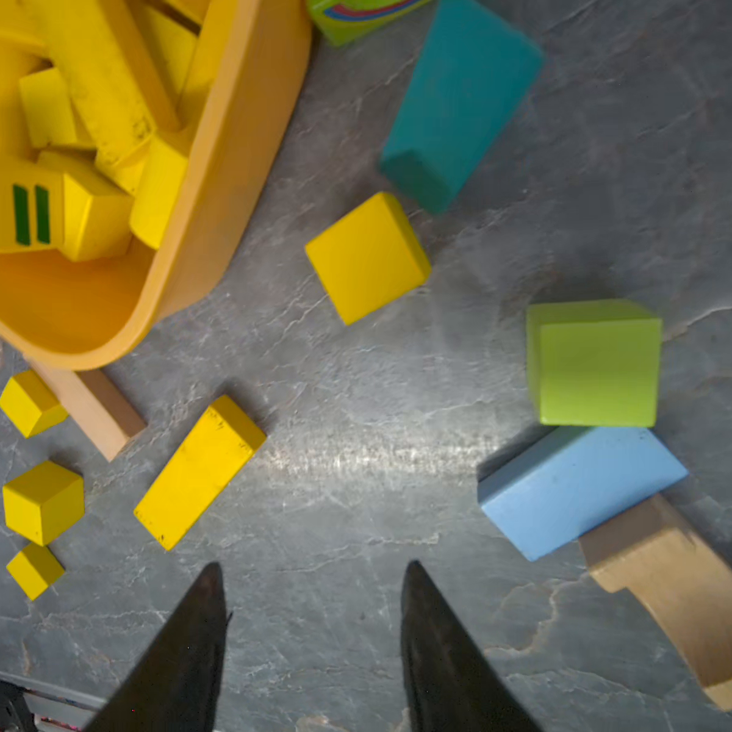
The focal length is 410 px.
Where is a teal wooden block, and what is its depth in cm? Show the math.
Pixel: (462, 96)
Opposite edges: (411, 80), (499, 135)
Apparent span = √((499 - 411)² + (135 - 80)²) = 104 px
Real span ≈ 2.9 cm
Depth = focal length × real span / apparent span = 410 × 2.9 / 104 = 11.4 cm
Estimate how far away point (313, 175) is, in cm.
16.1
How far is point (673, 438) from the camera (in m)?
0.142
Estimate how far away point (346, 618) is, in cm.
21.5
